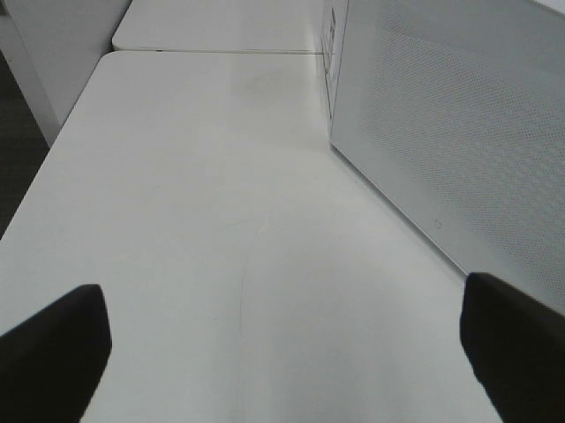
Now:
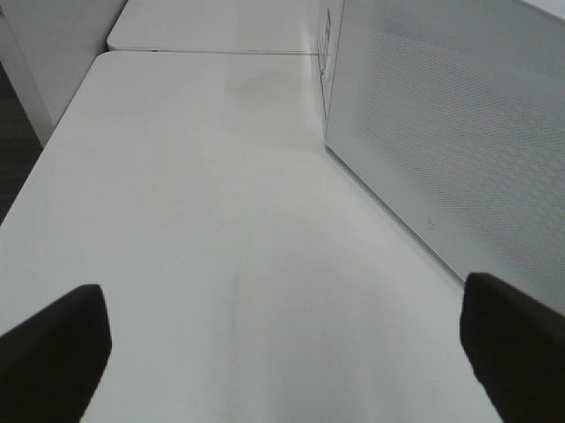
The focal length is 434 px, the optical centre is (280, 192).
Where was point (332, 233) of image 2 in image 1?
[338, 233]
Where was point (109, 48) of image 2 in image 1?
[114, 48]
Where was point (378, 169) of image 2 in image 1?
[384, 168]
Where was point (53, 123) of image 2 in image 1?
[59, 123]
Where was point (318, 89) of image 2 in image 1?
[323, 88]
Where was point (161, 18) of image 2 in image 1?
[165, 18]
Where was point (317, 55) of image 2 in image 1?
[321, 54]
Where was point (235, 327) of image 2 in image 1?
[241, 326]
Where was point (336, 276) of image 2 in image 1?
[342, 275]
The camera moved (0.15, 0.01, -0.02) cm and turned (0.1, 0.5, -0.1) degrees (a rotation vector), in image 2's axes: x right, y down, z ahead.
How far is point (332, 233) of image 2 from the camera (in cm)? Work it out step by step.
In image 1: (338, 233)
Lens distortion: small
Corrected for the turn = (338, 233) rotated by (-0.1, -0.5, 0.1) degrees = (334, 234)
Disparity in x = 334 − 332 = 2 px, too small to triangulate
Depth ≈ 46.3 cm
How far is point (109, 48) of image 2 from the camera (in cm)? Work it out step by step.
In image 1: (114, 48)
Lens distortion: small
Corrected for the turn = (114, 48) rotated by (-0.1, -0.5, 0.1) degrees = (110, 48)
Disparity in x = 110 − 109 = 1 px, too small to triangulate
Depth ≈ 72.0 cm
